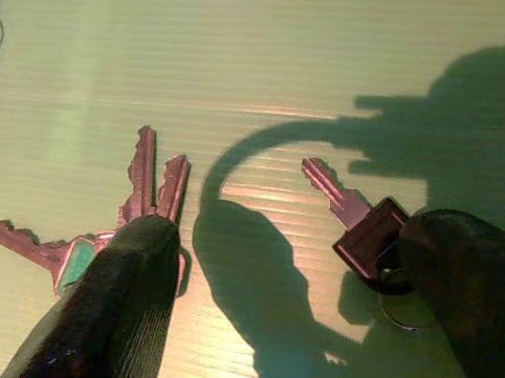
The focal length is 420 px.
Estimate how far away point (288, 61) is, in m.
0.125
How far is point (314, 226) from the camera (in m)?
0.120
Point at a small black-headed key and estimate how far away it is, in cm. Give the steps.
Pixel: (366, 246)
Edges: (333, 247), (385, 198)
Size in the image = √((385 − 333)² + (247 − 198)²) = 71 px
True size ≈ 1.9 cm
Distance from the camera = focal length × true size ÷ size in the image = 420 × 1.9 ÷ 71 = 11.2 cm
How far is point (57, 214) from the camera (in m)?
0.138
